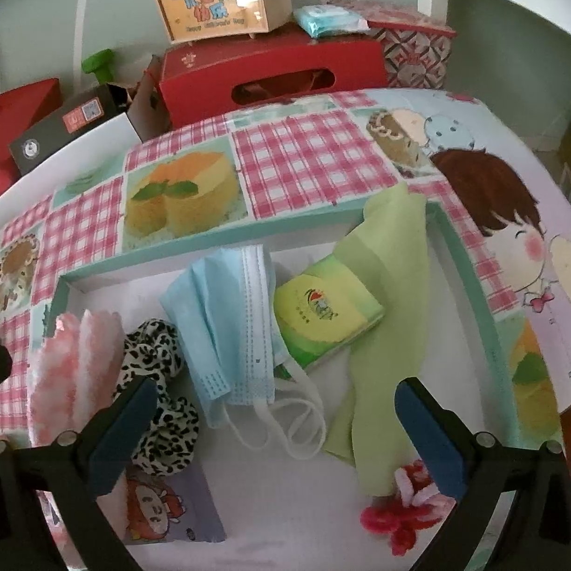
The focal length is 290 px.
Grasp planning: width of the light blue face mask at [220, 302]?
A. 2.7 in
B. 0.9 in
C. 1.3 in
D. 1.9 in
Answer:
D. 1.9 in
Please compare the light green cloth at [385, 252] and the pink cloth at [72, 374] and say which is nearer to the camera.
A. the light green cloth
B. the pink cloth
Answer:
B. the pink cloth
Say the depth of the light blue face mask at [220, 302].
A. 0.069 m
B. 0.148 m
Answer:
B. 0.148 m
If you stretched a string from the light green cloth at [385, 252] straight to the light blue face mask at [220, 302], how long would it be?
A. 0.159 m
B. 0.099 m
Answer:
B. 0.099 m
